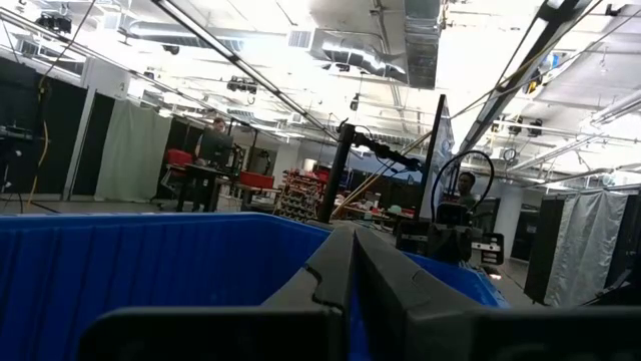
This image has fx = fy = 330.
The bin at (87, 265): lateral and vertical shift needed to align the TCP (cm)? left by 24.7, down by 13.2
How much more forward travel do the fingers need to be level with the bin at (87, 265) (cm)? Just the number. 17.7
